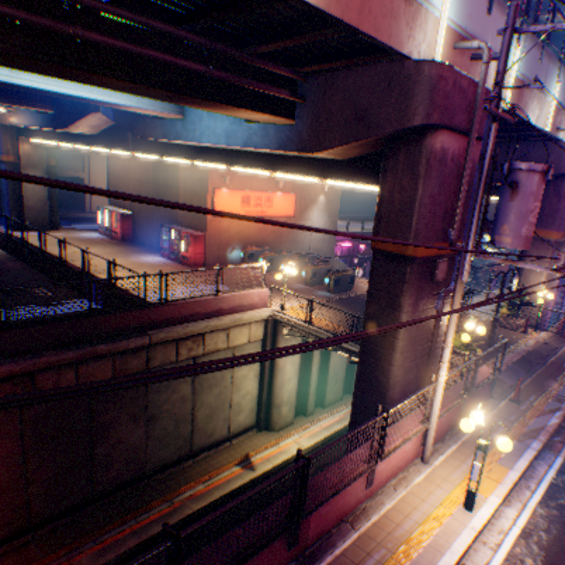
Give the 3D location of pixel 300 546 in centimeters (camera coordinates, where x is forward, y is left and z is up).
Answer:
(778, -35, -467)

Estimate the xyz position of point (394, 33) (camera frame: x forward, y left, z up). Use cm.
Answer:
(970, -247, 535)

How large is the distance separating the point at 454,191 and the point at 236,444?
15.3 meters

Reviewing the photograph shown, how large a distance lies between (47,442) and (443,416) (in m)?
12.6

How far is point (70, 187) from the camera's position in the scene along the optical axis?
2.33m

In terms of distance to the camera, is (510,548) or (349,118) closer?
(510,548)

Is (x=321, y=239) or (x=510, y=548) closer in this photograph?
(x=510, y=548)

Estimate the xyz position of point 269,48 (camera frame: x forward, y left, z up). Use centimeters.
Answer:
(1071, 21, 534)

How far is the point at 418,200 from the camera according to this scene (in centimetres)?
1099

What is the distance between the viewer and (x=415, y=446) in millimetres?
10440

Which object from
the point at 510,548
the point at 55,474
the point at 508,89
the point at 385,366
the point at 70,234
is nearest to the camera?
the point at 510,548

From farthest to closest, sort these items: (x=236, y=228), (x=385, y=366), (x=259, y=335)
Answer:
(x=236, y=228) → (x=259, y=335) → (x=385, y=366)

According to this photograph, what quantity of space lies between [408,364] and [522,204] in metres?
5.93

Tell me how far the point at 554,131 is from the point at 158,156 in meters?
17.8

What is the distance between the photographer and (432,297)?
493 inches

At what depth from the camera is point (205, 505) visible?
17393 millimetres

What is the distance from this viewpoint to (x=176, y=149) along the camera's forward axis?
19908mm

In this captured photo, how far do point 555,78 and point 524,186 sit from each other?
12991mm

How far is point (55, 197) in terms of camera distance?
35.1 m

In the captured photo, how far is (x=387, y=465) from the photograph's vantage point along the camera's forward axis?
956 centimetres

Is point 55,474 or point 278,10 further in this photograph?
point 55,474

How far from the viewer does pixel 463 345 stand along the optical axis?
53.1ft

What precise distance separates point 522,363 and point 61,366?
16643 millimetres
